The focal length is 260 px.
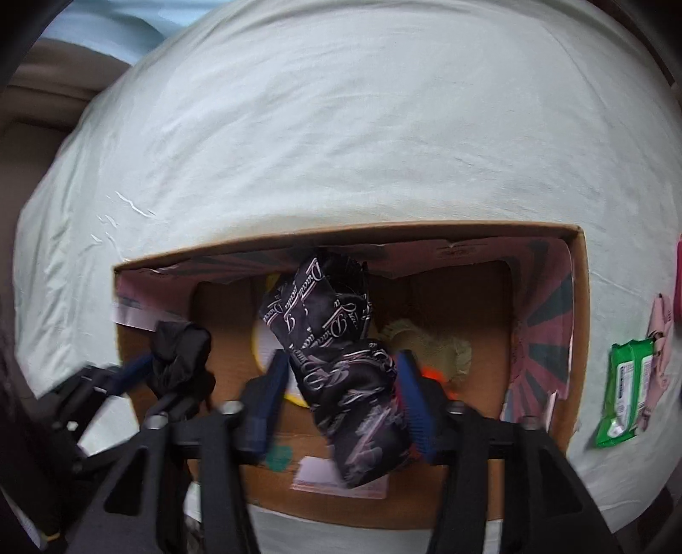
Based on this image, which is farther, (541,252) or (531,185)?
(531,185)

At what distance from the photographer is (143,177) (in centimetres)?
26.1

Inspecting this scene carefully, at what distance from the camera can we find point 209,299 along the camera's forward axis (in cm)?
22.3

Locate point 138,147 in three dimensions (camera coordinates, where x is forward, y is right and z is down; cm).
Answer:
(26.8, -31.1, -22.1)

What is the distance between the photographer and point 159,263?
13.9cm

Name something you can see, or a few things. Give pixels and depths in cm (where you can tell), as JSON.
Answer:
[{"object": "green wipes pack", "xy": [627, 384]}, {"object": "pink cloth", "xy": [661, 328]}, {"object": "open cardboard box", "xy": [341, 235], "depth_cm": 10.4}, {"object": "pale green sheet", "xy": [341, 128], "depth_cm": 18.8}, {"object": "black patterned cloth", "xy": [333, 333], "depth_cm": 11.2}]

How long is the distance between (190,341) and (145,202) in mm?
248

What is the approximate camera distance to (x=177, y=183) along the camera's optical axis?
24.0cm

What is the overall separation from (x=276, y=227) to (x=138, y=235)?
0.727 ft

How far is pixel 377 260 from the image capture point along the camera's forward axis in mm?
135

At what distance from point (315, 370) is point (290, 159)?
17.6 centimetres

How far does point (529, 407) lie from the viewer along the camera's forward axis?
0.115 metres

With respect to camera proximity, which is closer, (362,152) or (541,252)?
(541,252)

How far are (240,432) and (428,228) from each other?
96mm

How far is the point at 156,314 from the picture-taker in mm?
191

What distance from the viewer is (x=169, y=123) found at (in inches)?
9.69

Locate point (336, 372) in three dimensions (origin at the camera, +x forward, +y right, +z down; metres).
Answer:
(0.101, -0.001, 0.033)
